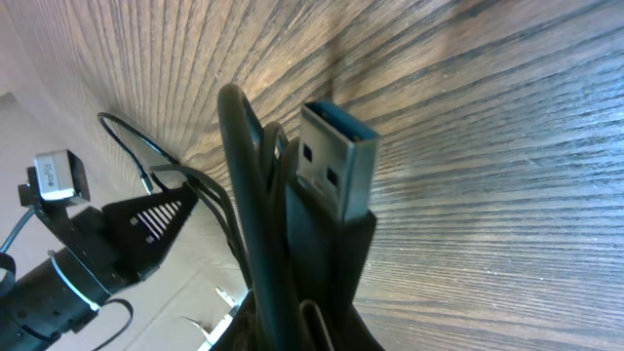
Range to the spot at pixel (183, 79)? Around 0.185 metres.
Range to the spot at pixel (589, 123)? Around 0.078 metres.
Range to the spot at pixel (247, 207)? Around 0.064 metres.
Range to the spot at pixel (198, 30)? Around 0.145 metres.
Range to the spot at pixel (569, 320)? Around 0.129 metres.
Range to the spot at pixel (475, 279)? Around 0.148 metres.
